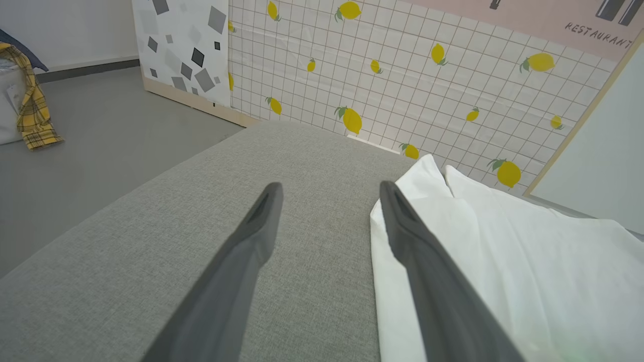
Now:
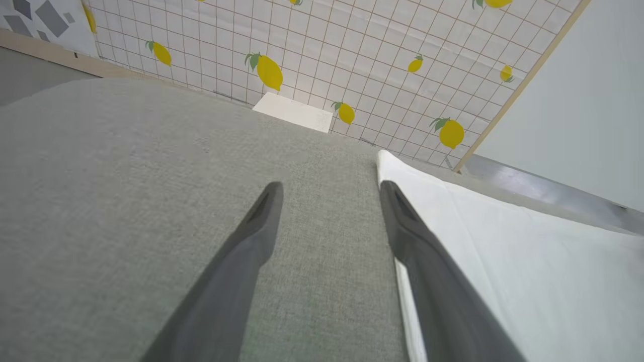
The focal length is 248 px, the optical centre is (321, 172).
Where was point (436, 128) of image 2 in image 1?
[494, 168]
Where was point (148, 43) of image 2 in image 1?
[267, 98]
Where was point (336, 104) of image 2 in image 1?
[403, 145]
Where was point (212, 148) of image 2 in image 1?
[351, 156]
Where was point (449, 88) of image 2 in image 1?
[504, 134]
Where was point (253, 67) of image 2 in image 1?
[340, 116]
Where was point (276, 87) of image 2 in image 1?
[356, 131]
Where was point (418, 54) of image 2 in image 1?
[475, 107]
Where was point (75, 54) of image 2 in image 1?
[214, 104]
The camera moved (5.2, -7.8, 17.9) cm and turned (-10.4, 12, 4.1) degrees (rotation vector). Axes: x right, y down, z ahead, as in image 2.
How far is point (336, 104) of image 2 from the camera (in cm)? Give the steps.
Same point in image 1: (403, 145)
Lens distortion: small
Corrected for the turn = (403, 145) rotated by (10.4, -12, -4.1) degrees = (347, 96)
Disparity in x = 347 - 336 = 11 px
Pixels from centre = 347 - 321 = 26 px
Depth = (focal length · move right - pixels from centre · move ahead) / disparity = (248 · 5.2 - 26 · 17.9) / 11 = (1289.6 - 465.4) / 11 = 824.2 / 11 = 74.9 cm
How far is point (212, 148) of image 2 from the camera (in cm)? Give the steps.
Same point in image 1: (351, 156)
Lens distortion: small
Corrected for the turn = (351, 156) rotated by (10.4, -12, -4.1) degrees = (296, 109)
Disparity in x = 296 - 212 = 84 px
Pixels from centre = 296 - 321 = -25 px
Depth = (focal length · move right - pixels from centre · move ahead) / disparity = (248 · 5.2 - (-25) · 17.9) / 84 = (1289.6 - (-447.5)) / 84 = 1737.1 / 84 = 20.7 cm
